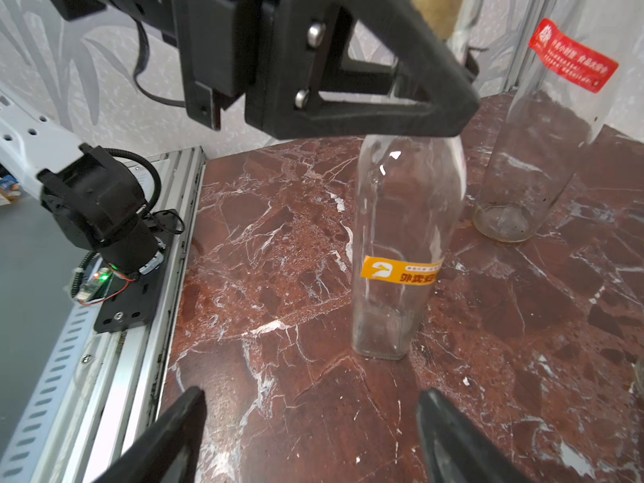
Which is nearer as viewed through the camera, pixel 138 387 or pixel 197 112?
pixel 197 112

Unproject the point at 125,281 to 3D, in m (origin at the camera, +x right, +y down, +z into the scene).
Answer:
(-0.264, 0.049, 0.351)

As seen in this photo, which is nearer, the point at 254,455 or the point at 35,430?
the point at 254,455

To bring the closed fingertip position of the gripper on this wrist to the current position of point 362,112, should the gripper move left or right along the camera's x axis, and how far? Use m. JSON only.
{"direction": "right", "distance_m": 0.020}

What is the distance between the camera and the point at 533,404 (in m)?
0.23

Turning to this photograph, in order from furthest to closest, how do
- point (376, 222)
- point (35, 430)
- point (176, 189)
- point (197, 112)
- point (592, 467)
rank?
point (176, 189) > point (35, 430) > point (592, 467) > point (376, 222) > point (197, 112)

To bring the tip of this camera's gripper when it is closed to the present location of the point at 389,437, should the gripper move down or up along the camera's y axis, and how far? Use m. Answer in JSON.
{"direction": "down", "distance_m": 0.100}

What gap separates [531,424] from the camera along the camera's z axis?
0.735 feet

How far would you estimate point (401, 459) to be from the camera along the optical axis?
0.22 meters

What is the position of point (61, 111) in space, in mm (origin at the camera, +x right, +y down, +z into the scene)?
(-517, -240, 514)

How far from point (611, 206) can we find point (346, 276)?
0.35 m

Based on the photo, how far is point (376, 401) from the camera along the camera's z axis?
0.24 m

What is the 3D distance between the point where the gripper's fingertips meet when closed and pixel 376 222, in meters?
0.09

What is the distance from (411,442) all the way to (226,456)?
15.6cm

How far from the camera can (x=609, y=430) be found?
21.7cm

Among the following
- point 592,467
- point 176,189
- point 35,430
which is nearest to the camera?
point 592,467

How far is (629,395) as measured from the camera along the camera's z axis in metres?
0.23

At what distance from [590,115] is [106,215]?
46.2 centimetres

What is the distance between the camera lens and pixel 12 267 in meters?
0.40

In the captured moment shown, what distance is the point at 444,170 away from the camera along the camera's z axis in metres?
0.13

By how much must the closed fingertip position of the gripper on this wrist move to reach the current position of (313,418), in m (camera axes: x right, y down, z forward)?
(-0.004, 0.095, 0.145)

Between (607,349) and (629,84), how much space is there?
0.45 m

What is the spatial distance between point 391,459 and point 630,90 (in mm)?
633

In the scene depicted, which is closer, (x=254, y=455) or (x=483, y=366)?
(x=254, y=455)

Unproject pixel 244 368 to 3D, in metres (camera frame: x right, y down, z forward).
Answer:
(-0.080, 0.122, 0.275)

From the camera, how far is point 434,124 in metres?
0.11

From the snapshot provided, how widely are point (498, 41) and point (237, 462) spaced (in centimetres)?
80.6
